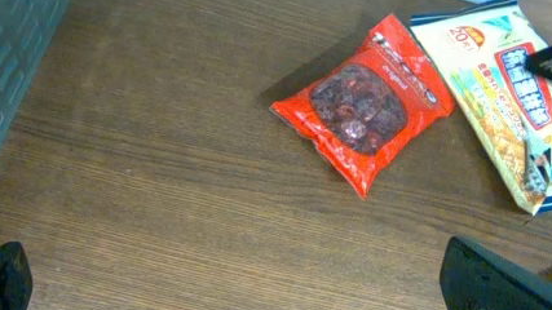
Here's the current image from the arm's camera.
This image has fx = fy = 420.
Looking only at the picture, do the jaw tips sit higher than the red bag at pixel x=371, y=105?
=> No
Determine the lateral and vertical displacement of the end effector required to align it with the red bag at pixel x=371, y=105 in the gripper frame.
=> 12.1 centimeters to the right, 8.9 centimeters down
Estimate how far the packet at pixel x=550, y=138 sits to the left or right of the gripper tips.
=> 29.4 centimeters to the right
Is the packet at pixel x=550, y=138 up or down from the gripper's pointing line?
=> Down
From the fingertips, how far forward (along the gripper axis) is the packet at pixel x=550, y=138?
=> About 27.3 centimeters
